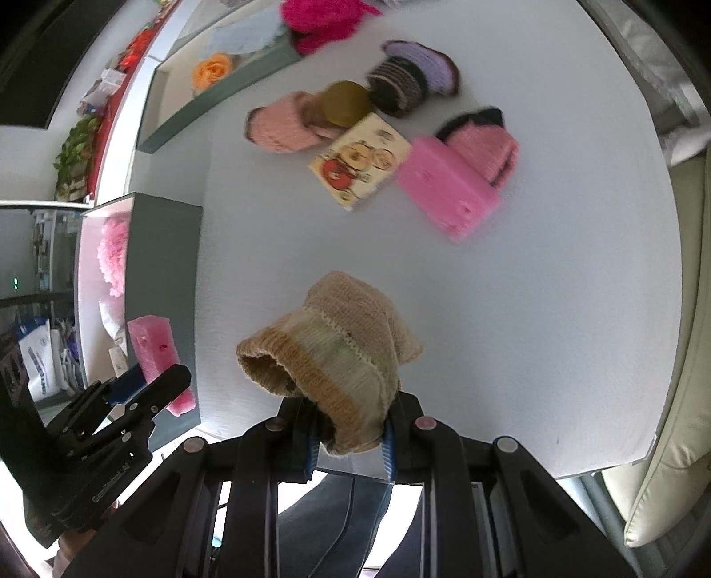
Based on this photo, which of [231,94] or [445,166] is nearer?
[445,166]

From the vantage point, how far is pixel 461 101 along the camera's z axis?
0.529 ft

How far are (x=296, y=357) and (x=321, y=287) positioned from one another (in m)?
0.03

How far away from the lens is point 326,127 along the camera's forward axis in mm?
173

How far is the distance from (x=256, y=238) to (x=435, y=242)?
0.498 feet

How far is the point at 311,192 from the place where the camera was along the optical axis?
0.687 ft

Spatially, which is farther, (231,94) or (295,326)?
(231,94)

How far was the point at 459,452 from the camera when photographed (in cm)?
6.3

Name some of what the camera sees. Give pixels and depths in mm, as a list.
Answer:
- beige knitted hat (331, 351): 84 mm

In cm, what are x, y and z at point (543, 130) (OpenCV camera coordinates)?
(15.9, -14.1, 14.6)

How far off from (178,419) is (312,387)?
10.67 inches

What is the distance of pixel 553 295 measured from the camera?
16.3 centimetres

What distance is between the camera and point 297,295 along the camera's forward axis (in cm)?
22.2

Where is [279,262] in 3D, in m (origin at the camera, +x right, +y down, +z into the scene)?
(-0.059, -0.035, 0.225)

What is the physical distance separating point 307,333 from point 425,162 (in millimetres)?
126

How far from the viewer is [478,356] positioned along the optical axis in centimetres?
18.4

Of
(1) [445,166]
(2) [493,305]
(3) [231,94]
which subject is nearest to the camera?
(1) [445,166]

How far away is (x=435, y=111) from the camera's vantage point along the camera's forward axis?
17.0cm
